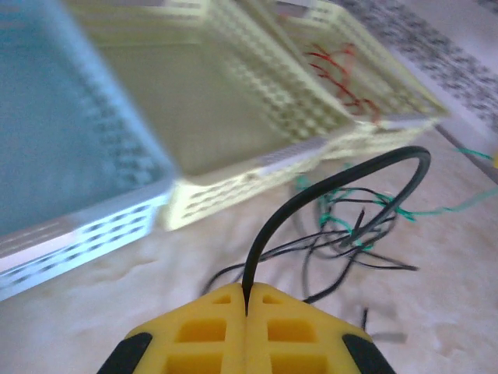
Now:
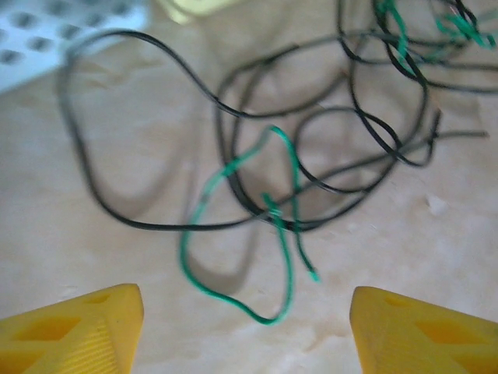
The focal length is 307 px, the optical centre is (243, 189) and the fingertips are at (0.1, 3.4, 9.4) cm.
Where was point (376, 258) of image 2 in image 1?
out of view
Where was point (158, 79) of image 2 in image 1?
[151, 273]
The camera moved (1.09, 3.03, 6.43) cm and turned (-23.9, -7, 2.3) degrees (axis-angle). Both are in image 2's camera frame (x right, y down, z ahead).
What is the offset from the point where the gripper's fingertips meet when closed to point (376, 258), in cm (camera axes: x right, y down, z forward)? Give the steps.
Same point in image 1: out of view, so can't triangulate
Estimated depth ≈ 17.9 cm
Right of the camera = (x - centre x) · depth / focal length = (376 - 243) · 17.9 / 307 = 7.8 cm
Down from the camera = (y - centre y) · depth / focal length = (258 - 189) · 17.9 / 307 = 4.0 cm
From the fingertips = (right, down, depth) - fingertips = (7.8, 4.0, 17.9) - (0.1, 3.4, 9.4) = (7.7, 0.6, 8.5) cm
Between the fingers? no
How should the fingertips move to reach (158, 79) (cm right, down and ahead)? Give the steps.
Same point in image 1: (151, 273)
Lens distortion: small
With the camera's turn undone = (151, 273) rotated by (23.9, 7, -2.3) degrees = (194, 145)
Shift in y = 145 - 79 = 66 px
Pixels from centre = 145 - 189 = -44 px
Depth = (focal length · move down - pixels from centre · move ahead) / shift = (307 · 3.03 - (-44) · 6.43) / 66 = (930.21 - (-282.92)) / 66 = 1213.13 / 66 = 18.4 cm
Right of the camera = (x - centre x) · depth / focal length = (158 - 243) · 18.4 / 307 = -5.1 cm
Down from the camera = (y - centre y) · depth / focal length = (79 - 189) · 18.4 / 307 = -6.6 cm
From the fingertips = (right, down, depth) - fingertips = (-5.1, -6.6, 18.4) - (0.1, 3.4, 9.4) = (-5.2, -10.0, 9.0) cm
Between the fingers? no
